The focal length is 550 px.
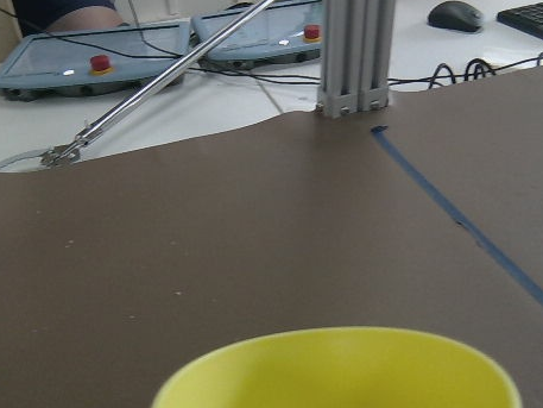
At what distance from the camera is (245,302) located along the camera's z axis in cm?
35.5

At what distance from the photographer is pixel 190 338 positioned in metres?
0.33

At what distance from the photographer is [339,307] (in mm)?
347

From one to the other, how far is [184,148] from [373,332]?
0.40 m

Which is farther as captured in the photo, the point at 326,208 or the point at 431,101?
the point at 431,101

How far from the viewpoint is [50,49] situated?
3.200 feet

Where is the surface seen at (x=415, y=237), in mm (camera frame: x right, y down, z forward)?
(105, 24, 398)

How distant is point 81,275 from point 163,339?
89 millimetres

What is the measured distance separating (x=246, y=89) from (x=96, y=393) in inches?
24.42

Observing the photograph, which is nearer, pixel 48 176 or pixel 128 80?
pixel 48 176

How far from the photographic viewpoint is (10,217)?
1.458ft

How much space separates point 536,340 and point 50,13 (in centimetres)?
109.3

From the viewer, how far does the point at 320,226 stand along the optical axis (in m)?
0.41

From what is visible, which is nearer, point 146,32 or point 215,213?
point 215,213

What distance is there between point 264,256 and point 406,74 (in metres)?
0.58

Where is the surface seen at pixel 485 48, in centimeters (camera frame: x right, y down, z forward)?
(36.7, -26.7, 94.3)

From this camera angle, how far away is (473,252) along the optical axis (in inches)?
15.02

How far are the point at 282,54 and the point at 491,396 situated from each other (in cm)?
82.9

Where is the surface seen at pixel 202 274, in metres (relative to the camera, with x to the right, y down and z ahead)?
(-0.047, 0.048, 0.379)

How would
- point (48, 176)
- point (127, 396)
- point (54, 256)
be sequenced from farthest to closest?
point (48, 176) > point (54, 256) > point (127, 396)

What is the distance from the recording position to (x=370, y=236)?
1.319 ft

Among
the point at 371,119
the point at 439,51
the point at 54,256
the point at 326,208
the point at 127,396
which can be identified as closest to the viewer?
the point at 127,396

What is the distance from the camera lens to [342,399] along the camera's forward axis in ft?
0.47
